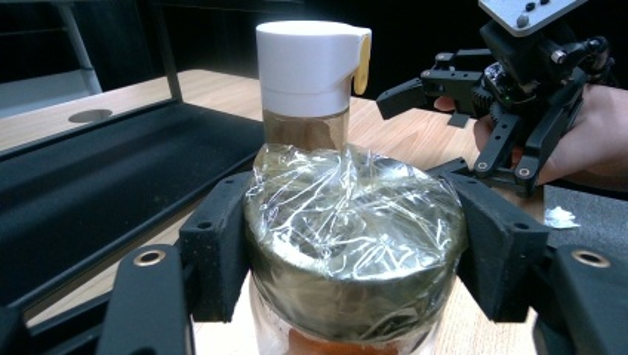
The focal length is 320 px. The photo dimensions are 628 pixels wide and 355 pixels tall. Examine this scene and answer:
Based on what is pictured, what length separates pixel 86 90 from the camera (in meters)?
1.171

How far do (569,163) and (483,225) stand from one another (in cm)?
23.5

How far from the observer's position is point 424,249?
71 millimetres

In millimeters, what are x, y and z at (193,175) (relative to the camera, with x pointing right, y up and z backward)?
(-116, 3, -309)

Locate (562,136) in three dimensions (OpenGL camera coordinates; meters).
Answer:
(0.193, 0.032, -0.249)

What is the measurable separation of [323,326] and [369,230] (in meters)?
0.023

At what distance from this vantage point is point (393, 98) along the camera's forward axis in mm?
350

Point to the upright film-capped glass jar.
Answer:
(354, 244)

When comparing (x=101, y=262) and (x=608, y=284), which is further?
(x=101, y=262)

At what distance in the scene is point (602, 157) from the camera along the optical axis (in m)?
0.248

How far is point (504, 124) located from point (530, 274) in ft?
0.732

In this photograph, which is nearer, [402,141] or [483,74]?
[483,74]

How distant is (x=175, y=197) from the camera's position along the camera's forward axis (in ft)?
0.915

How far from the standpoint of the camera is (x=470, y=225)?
3.27 inches

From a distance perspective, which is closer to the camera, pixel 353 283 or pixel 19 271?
pixel 353 283

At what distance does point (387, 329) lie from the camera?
7.0 centimetres

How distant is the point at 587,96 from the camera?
0.256m

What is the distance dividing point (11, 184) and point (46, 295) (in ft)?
0.524
